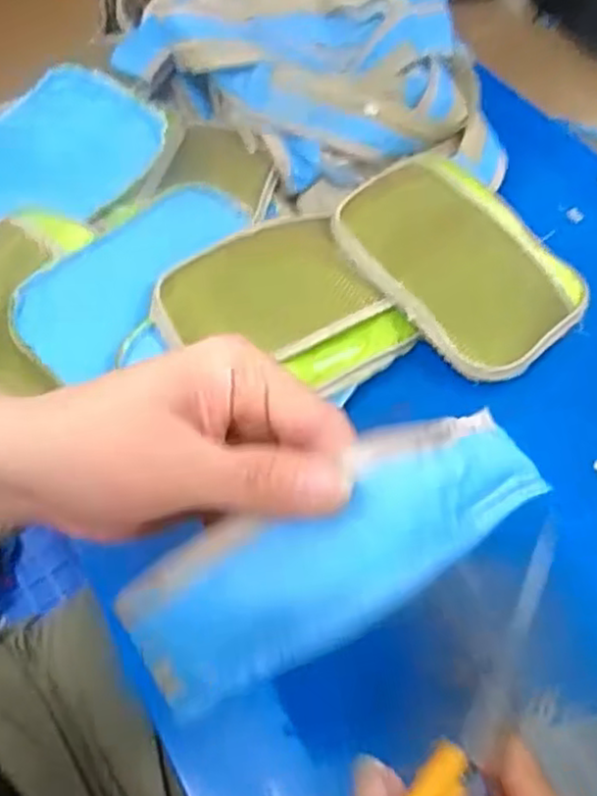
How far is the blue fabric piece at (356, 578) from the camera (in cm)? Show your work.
Edge pixels: (144, 665), (517, 444)
Real size ≈ 16.7 cm
Size in the image = √((517 - 144)² + (665 - 444)²) = 434 px
Focal length ≈ 700 px
Distance = focal length · real size / size in the image = 700 · 16.7 / 434 = 26.9 cm
